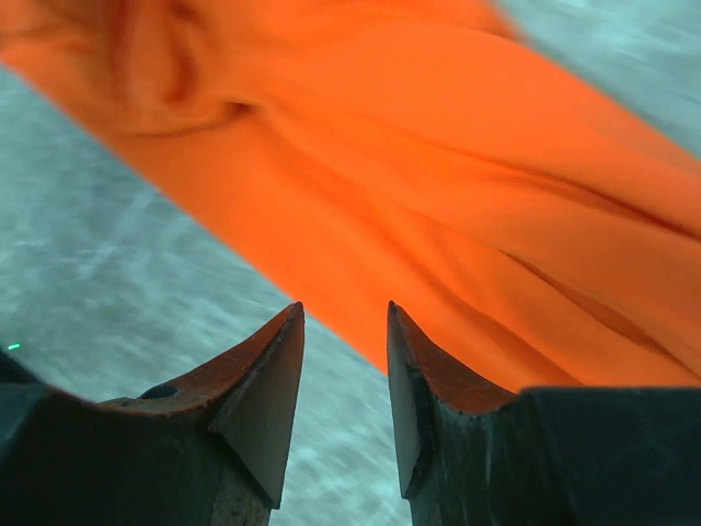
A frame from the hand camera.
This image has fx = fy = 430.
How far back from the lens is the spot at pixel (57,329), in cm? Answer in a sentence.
The spot at pixel (57,329) has a depth from the camera of 34.3 centimeters.
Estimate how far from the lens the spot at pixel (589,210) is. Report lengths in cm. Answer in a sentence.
From the lens, the spot at pixel (589,210) is about 19.3 centimeters away.
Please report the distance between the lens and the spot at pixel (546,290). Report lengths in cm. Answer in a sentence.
Along the camera's viewing axis, the spot at pixel (546,290) is 21.8 centimeters out.
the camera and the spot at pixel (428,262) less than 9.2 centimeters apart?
Nope.
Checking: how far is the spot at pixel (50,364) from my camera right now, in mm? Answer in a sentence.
From where the picture was taken, the spot at pixel (50,364) is about 356 millimeters away.
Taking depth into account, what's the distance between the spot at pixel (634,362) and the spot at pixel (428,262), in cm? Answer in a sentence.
As the crow flies, the spot at pixel (634,362) to the spot at pixel (428,262) is 11.4 centimeters.
